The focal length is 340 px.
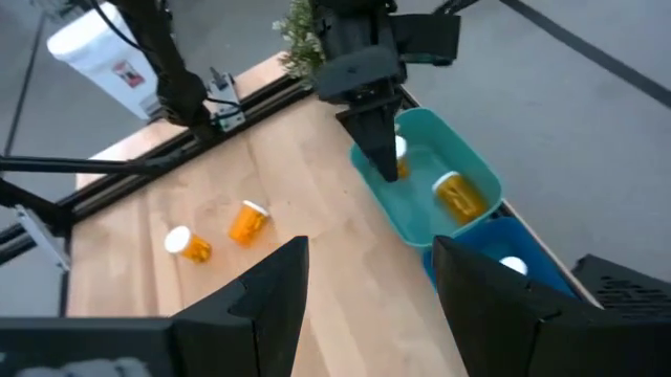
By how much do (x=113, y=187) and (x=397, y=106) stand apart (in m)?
0.706

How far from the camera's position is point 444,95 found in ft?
5.549

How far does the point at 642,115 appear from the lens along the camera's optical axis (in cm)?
134.6

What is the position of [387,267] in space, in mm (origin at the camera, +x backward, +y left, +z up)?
(-487, -73, -111)

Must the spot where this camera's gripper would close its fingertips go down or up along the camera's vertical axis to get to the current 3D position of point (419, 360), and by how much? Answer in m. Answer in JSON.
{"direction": "down", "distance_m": 0.193}

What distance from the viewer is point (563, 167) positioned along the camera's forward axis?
133.0 cm

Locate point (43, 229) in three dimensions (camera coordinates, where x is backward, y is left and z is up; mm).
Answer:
(-657, 575, -77)

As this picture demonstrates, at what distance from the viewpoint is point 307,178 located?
608 mm

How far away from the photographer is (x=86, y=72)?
194.1cm

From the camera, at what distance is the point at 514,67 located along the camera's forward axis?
1.654 meters

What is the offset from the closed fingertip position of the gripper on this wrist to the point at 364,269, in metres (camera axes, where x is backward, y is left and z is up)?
(-0.386, -0.030, -0.097)

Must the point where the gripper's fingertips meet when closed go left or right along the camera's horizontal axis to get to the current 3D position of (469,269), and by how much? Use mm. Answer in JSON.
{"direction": "right", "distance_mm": 21}

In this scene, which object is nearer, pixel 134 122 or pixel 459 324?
pixel 459 324

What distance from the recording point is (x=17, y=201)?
2.073ft

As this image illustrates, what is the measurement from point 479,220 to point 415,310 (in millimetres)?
147

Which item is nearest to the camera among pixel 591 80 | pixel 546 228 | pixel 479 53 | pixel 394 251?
pixel 394 251

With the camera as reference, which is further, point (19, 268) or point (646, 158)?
point (646, 158)

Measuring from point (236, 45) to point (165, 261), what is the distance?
219.6 cm

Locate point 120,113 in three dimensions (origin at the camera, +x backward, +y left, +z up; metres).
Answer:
(-2.386, 1.540, 0.549)

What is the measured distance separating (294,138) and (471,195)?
352mm

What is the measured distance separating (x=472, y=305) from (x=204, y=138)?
27.82 inches

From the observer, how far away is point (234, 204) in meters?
0.626

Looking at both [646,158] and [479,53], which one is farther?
[479,53]

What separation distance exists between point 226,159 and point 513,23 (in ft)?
5.983

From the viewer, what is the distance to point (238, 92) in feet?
2.537

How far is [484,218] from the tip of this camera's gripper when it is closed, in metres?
0.341

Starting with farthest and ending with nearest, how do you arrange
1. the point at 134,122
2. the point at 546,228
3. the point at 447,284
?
the point at 134,122, the point at 546,228, the point at 447,284
